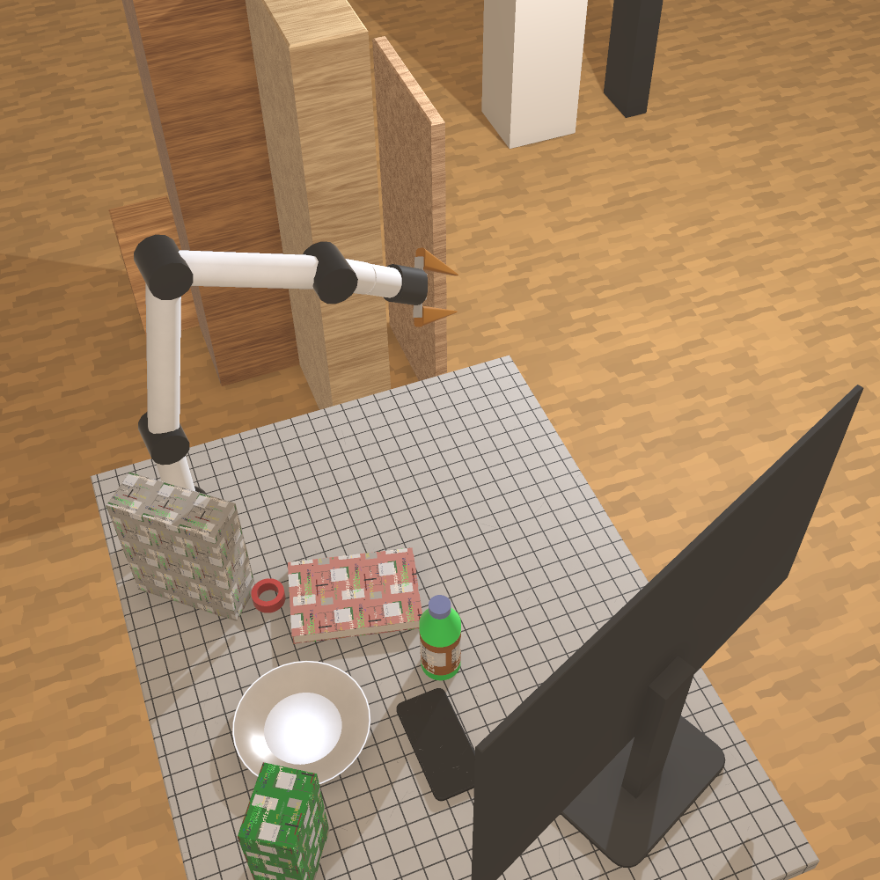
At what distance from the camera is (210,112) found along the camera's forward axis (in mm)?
2529

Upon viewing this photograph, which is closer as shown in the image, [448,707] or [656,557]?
[448,707]

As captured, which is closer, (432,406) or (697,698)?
(697,698)

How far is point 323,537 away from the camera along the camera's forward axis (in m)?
1.75

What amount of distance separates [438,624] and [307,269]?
0.50 m

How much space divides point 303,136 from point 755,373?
5.097ft

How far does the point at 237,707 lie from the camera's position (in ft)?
5.02

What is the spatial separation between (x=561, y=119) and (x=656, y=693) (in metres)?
2.98

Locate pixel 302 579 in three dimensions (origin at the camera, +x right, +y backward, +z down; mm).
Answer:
(-206, -1668, 209)

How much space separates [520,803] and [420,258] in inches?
32.06

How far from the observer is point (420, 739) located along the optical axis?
1512 mm

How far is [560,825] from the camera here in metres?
1.44

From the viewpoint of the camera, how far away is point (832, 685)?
99.47 inches

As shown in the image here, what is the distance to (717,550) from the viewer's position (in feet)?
3.79

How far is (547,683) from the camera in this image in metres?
0.99

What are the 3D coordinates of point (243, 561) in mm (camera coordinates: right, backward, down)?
(-284, -1609, 176)

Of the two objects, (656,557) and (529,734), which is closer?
(529,734)
